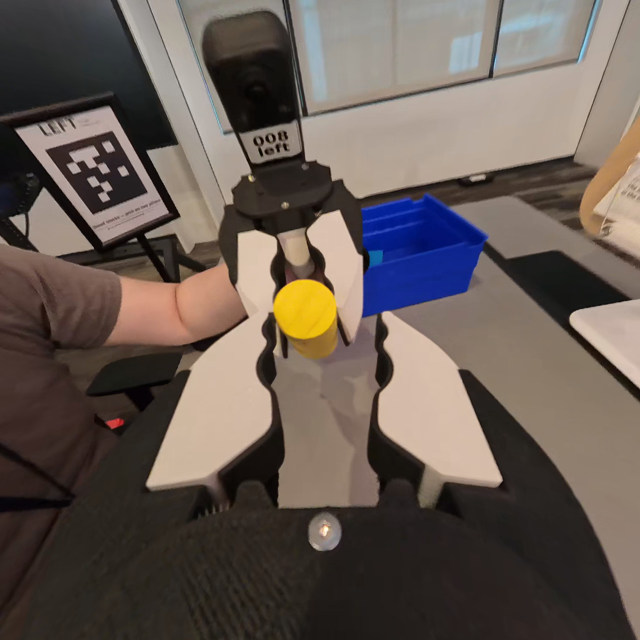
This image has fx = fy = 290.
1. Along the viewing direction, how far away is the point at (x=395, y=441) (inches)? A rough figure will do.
The camera is 3 in from the point at (x=395, y=441).
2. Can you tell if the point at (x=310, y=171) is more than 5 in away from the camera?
yes
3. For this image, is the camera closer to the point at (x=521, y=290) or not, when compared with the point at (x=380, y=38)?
yes
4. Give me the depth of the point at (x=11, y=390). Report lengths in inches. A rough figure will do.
Looks like 13 in.
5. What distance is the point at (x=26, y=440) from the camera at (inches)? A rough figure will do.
Maybe 13 in.
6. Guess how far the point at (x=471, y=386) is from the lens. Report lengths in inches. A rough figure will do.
I'd estimate 3 in.
